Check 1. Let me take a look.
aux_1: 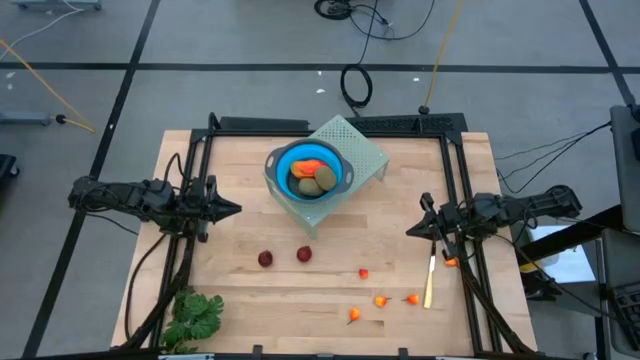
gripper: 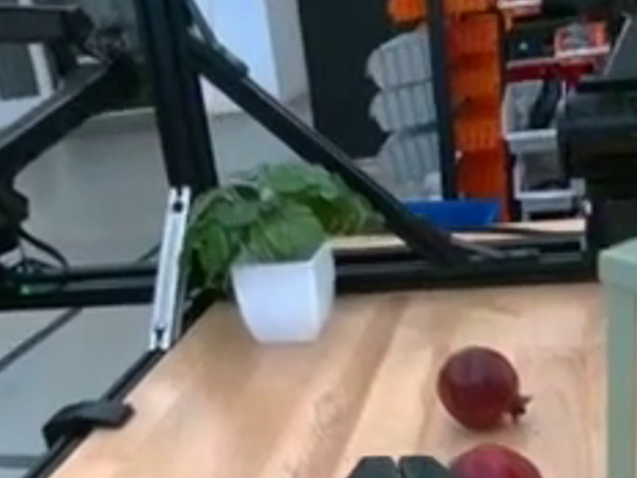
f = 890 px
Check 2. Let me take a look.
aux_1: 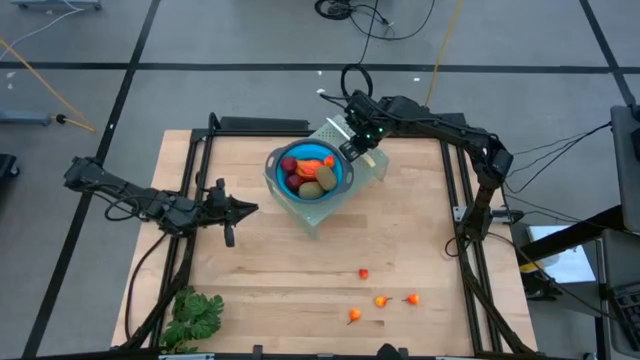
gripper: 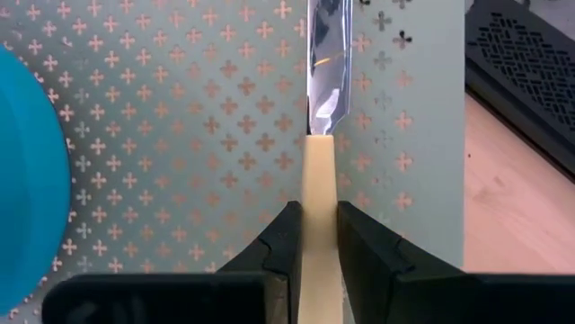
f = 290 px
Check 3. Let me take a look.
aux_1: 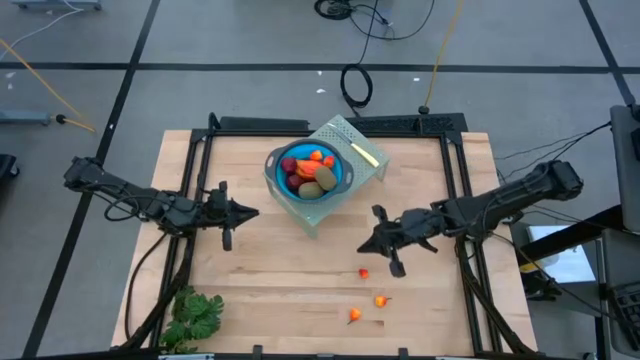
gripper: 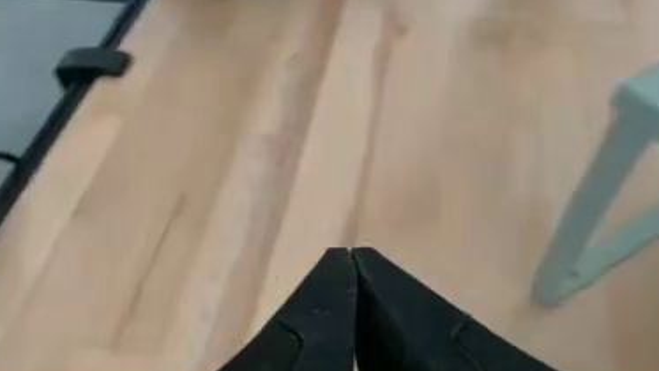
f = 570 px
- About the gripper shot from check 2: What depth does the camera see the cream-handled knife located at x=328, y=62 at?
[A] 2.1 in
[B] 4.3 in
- B
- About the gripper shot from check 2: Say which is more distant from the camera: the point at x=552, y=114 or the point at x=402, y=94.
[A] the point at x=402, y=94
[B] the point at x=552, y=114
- B
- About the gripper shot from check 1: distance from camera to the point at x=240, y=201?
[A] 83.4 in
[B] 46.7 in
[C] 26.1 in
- C
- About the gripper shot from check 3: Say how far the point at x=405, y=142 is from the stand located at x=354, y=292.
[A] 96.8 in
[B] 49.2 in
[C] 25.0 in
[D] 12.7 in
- D
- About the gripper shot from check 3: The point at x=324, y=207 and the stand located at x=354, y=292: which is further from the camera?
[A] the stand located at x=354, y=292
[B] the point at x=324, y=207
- B
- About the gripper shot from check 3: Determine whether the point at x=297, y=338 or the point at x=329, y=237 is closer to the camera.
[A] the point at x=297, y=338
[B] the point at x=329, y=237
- A
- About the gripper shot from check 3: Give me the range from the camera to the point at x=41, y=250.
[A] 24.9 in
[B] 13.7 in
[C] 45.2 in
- B
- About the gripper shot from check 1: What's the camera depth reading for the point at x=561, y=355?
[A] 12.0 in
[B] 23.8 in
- B
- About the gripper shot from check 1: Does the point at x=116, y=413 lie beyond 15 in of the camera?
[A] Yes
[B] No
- A
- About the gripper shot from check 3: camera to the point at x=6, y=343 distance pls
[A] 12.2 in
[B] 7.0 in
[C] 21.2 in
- A
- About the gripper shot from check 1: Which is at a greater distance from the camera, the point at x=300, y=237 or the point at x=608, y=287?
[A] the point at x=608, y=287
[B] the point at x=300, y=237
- B
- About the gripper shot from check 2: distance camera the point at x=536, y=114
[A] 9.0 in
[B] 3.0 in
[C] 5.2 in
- A
